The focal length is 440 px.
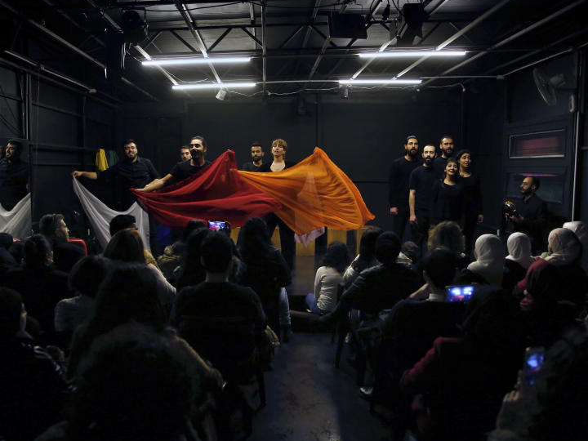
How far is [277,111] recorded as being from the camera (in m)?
10.9

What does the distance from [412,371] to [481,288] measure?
24.3 inches

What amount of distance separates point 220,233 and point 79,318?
0.84 m

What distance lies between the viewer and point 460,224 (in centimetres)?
531

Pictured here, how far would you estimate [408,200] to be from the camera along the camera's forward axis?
6.20 m

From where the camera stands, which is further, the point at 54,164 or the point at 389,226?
the point at 389,226

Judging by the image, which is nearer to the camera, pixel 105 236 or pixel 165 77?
pixel 105 236

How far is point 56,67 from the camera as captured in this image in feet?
26.2

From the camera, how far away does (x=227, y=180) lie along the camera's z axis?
4498mm

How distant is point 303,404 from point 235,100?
915cm

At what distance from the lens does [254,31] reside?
7.52m

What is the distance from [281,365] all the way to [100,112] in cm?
873

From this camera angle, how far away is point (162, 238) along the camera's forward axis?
230 inches

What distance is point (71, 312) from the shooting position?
2.20 m

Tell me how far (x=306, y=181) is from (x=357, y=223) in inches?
26.8

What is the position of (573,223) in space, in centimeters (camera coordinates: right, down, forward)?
(226, 2, 366)

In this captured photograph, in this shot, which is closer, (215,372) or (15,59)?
(215,372)

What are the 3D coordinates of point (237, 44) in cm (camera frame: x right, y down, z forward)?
(-114, -353, 873)

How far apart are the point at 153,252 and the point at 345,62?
6.50 metres

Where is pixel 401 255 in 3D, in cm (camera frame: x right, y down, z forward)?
(87, 28, 362)

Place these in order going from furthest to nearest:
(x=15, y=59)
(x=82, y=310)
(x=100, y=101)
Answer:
(x=100, y=101) → (x=15, y=59) → (x=82, y=310)

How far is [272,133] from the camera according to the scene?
36.0 feet

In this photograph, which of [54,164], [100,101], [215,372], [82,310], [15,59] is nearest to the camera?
[215,372]
